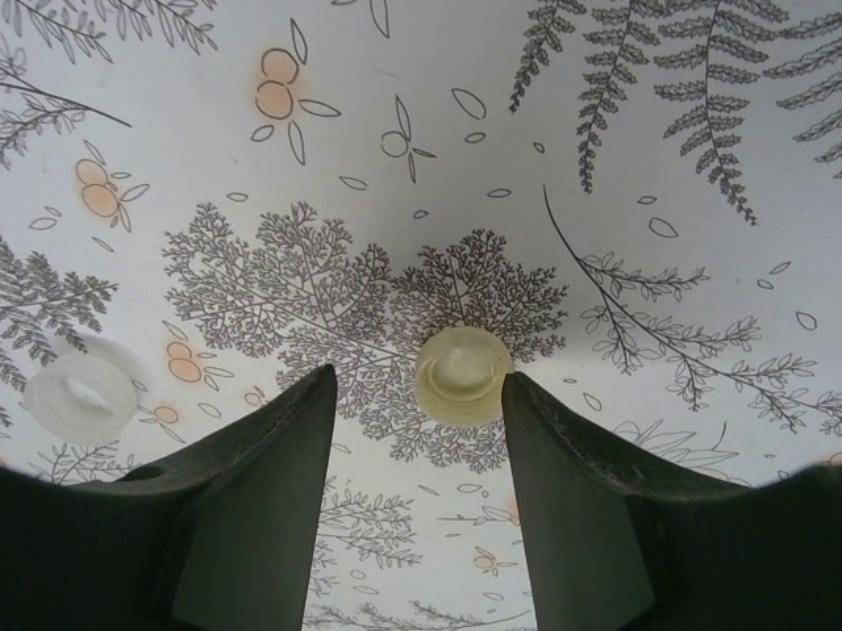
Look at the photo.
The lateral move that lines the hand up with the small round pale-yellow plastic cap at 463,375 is 0.014 m to the right.
